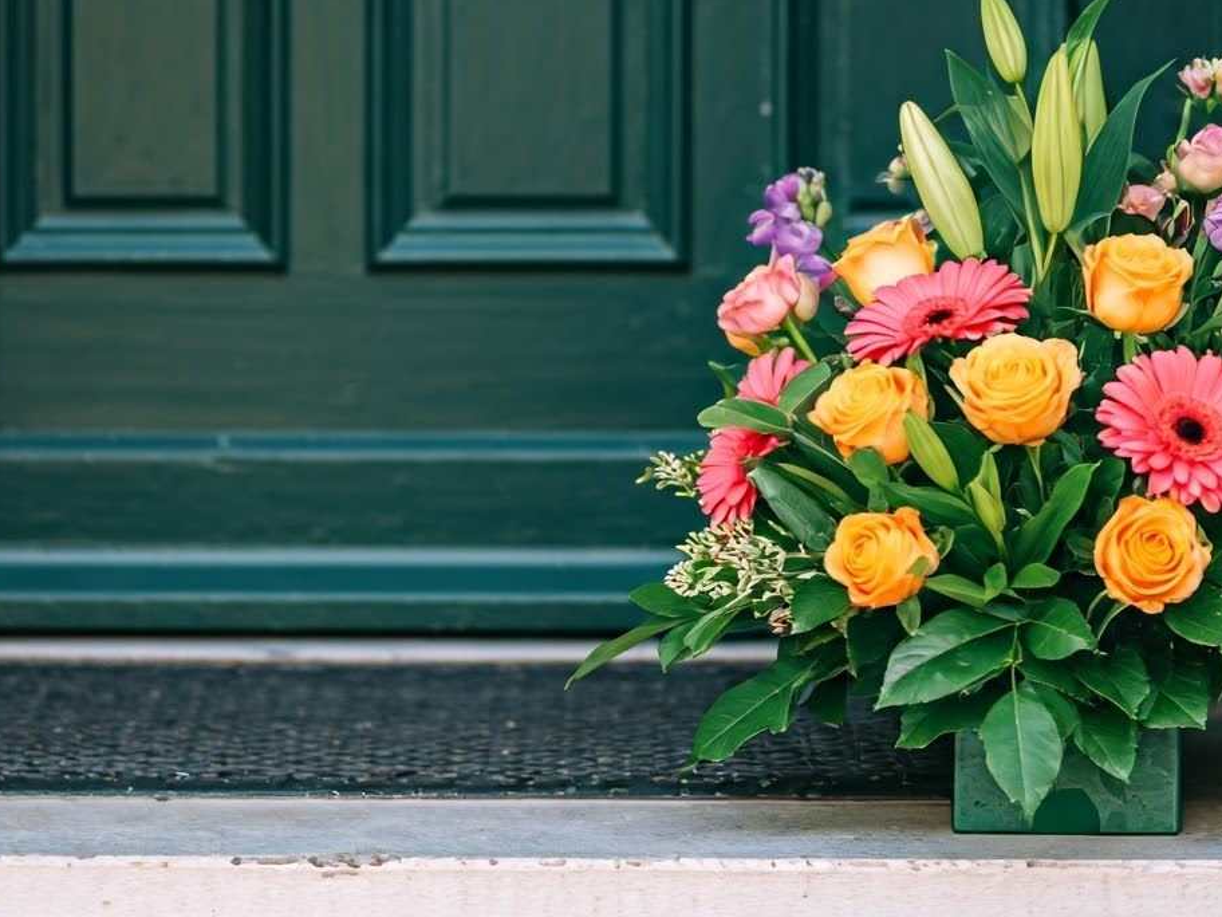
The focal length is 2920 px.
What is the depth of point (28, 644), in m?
1.984
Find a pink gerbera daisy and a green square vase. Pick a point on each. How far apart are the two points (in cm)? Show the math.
Pink gerbera daisy: pixel (938, 309), depth ~ 147.9 cm
Green square vase: pixel (1073, 792), depth ~ 151.7 cm
Gap in the image plane ~ 26.1 cm
Depth gap = 151.7 - 147.9 = 3.8 cm
Total distance = sqrt(gap in the image plane**2 + depth gap**2) = sqrt(26.1**2 + 3.8**2) = 26.4 cm
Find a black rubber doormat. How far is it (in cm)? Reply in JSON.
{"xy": [336, 738], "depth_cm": 174.9}
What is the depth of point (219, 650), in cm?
197.4
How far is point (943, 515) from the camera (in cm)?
147.0
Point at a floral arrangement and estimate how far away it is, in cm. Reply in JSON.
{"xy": [1063, 432], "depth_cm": 148.7}
